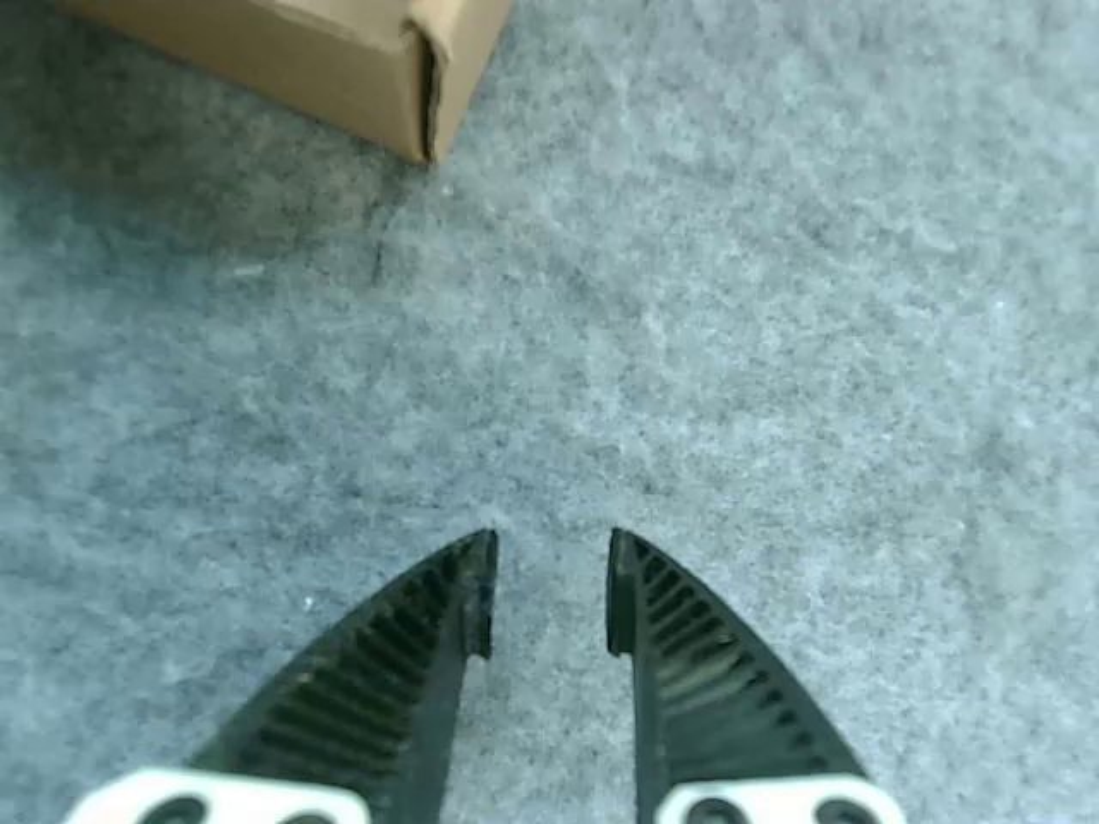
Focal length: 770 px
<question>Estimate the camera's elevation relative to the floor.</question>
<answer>Around 0.135 m.</answer>
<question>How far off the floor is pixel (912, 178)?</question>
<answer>Around 0.000 m.</answer>
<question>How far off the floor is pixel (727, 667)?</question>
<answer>Around 0.042 m.</answer>
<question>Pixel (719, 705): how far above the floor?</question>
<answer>Around 0.047 m.</answer>
